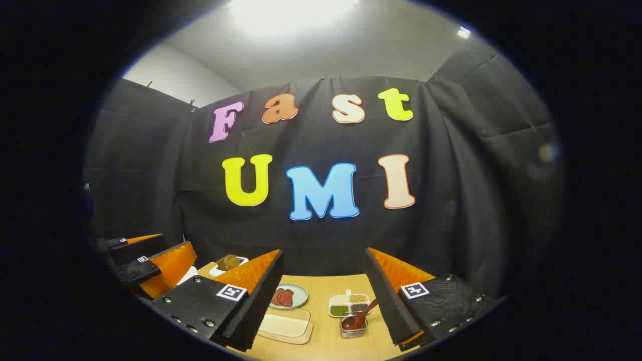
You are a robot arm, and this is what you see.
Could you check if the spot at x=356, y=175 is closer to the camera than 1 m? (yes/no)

yes

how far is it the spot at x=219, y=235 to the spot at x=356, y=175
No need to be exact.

0.87 m

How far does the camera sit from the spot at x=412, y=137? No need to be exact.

0.79 m

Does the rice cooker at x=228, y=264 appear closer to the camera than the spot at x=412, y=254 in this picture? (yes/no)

yes

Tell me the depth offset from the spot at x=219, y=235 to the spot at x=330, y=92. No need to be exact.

0.14 m

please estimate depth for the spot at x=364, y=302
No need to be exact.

0.43 m

